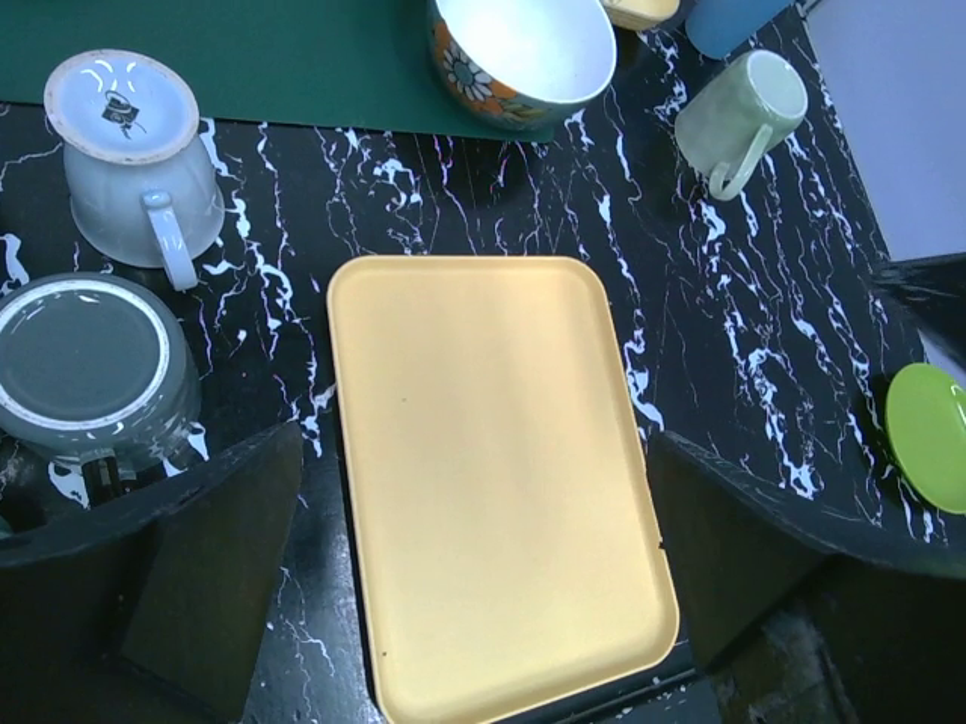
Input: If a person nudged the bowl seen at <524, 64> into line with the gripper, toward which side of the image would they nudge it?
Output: left
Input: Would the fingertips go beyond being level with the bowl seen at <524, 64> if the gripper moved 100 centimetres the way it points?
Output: yes
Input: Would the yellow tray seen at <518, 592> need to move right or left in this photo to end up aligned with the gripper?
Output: left
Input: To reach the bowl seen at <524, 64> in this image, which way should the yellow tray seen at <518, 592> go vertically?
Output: up
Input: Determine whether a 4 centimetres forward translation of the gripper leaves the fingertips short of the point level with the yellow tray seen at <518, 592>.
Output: yes
